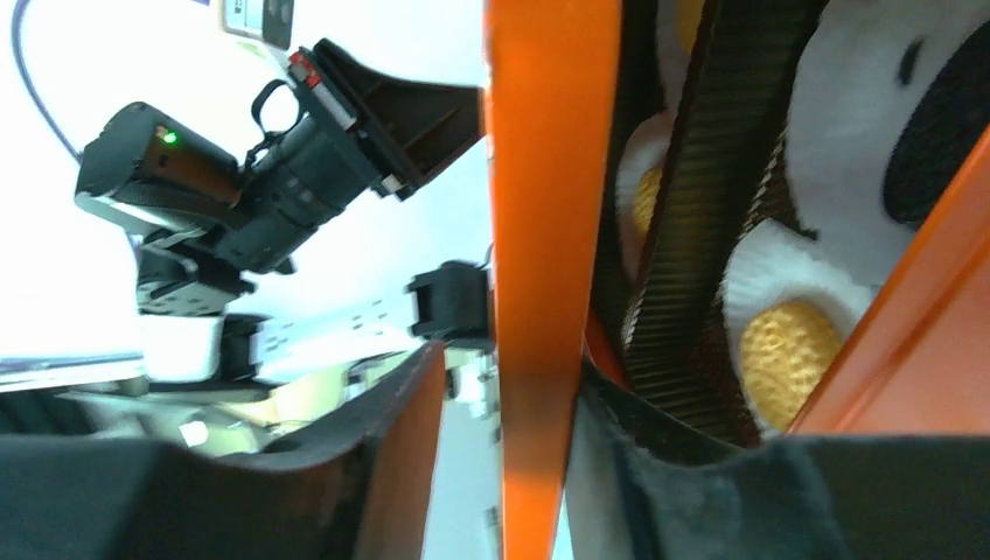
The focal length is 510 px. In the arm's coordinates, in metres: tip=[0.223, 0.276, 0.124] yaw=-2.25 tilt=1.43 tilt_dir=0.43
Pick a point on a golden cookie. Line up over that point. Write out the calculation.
Golden cookie: pixel (785, 350)
Going straight down, the gripper lands at: (847, 316)
Offset right in the image ≈ -0.017 m
Offset up in the image ≈ -0.022 m
Image right, in the arm's axes = (cos(yaw), sin(yaw)) = (cos(-2.25), sin(-2.25)) = (-0.628, -0.778)
Image up, in the arm's axes = (-sin(yaw), cos(yaw)) = (0.778, -0.628)
Move = offset right × image right + offset up × image up = -0.017 × (-0.628, -0.778) + (-0.022) × (0.778, -0.628) = (-0.006, 0.027) m
New position = tip + move = (0.223, 0.276) + (-0.006, 0.027) = (0.217, 0.303) m
Distance to move = √((-0.006)² + 0.027²) = 0.028 m
Lined up before the move (within 0.02 m)? 0.028 ≥ 0.02, so no
